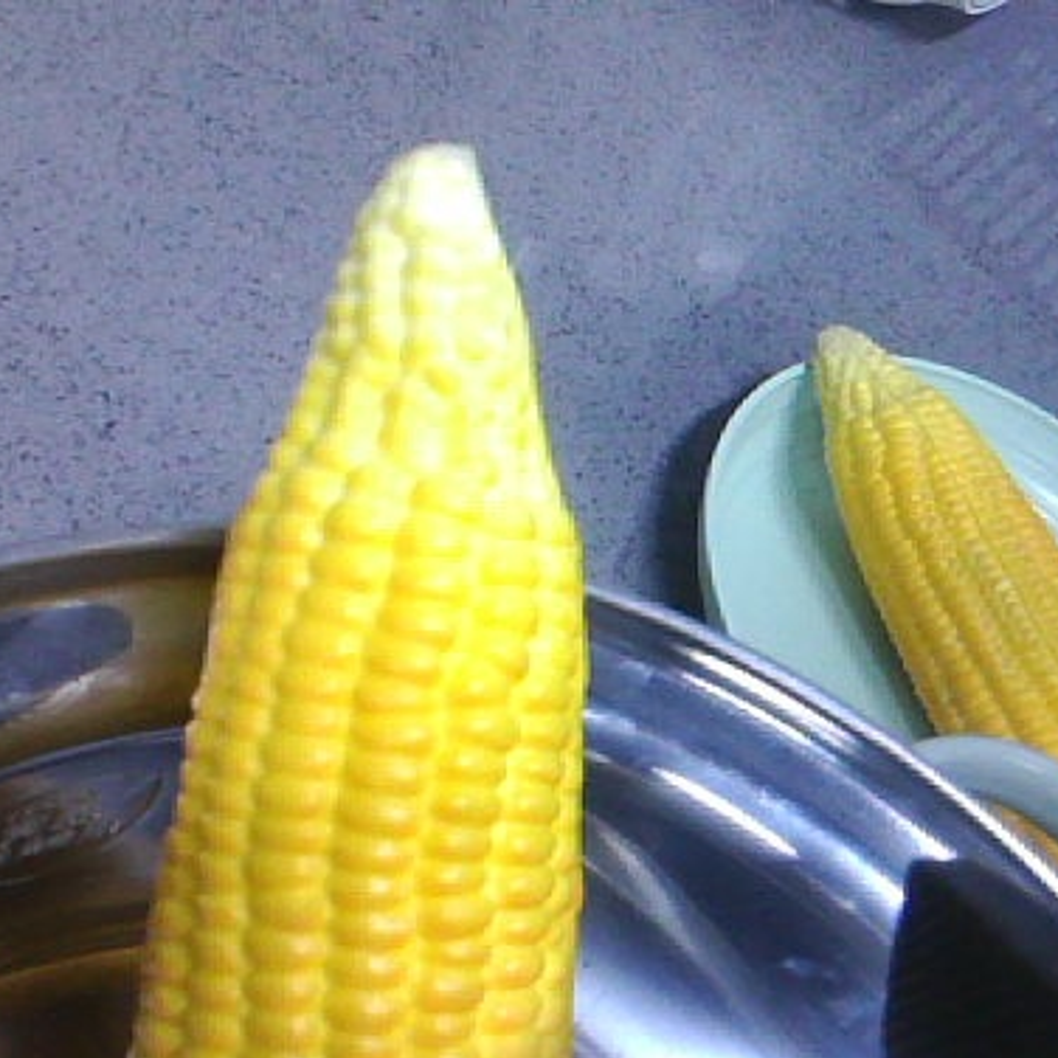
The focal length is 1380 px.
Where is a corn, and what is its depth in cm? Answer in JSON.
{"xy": [353, 1053], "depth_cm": 12.8}
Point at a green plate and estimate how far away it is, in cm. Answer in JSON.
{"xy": [778, 569], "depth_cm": 38.0}
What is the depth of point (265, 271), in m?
0.379
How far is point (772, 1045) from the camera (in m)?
0.198
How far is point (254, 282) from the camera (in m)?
0.375
